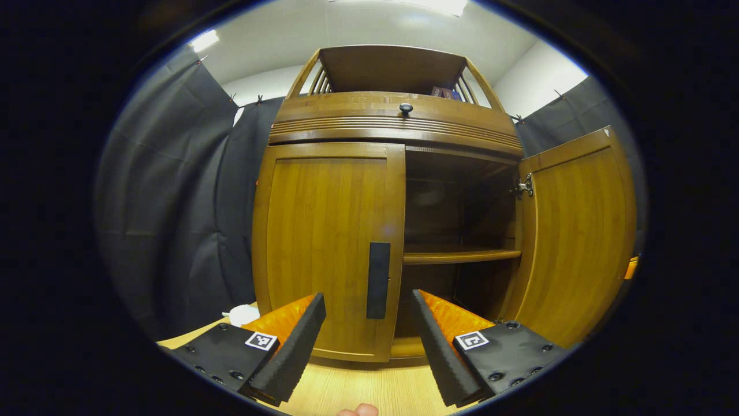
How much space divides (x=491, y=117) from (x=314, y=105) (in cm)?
42.0

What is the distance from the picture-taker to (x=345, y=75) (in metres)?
0.61

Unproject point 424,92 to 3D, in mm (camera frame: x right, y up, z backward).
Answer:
(258, 632, -677)

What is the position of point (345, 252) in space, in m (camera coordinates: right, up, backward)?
(-0.042, -0.083, -0.311)

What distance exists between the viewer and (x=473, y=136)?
1.036ft

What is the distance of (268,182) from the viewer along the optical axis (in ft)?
1.05

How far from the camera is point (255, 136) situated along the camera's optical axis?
0.87 metres

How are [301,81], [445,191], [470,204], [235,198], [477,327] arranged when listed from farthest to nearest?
1. [235,198]
2. [445,191]
3. [470,204]
4. [301,81]
5. [477,327]

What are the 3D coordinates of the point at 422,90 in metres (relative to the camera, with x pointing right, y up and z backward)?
(0.249, 0.636, -0.663)

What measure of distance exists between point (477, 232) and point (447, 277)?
0.26 metres

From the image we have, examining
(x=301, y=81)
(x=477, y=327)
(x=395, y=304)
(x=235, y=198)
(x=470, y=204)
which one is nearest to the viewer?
(x=477, y=327)

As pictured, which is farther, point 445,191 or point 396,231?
point 445,191

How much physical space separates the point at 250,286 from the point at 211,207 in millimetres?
556

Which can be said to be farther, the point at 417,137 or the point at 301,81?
the point at 301,81

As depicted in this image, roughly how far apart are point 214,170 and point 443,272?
1.29m

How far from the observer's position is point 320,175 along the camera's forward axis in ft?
1.06

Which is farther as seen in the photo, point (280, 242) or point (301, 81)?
point (301, 81)

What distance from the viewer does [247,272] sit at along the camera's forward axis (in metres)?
0.84

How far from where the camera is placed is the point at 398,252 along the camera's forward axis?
1.008 feet

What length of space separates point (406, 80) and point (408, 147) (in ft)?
1.95

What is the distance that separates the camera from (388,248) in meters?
0.28

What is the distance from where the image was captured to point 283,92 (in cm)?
93.3

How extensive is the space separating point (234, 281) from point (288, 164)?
0.92m
